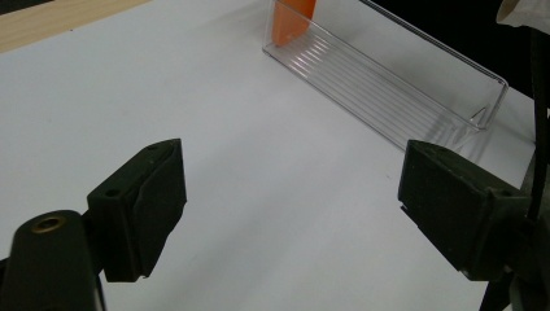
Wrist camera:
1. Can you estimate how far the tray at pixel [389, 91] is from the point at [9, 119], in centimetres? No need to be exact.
41 cm
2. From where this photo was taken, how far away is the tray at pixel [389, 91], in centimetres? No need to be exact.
36 cm
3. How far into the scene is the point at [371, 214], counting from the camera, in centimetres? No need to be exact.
27 cm
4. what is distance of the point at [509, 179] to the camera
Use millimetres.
320 mm
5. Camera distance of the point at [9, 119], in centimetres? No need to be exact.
25 cm
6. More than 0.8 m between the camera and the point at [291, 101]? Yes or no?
no
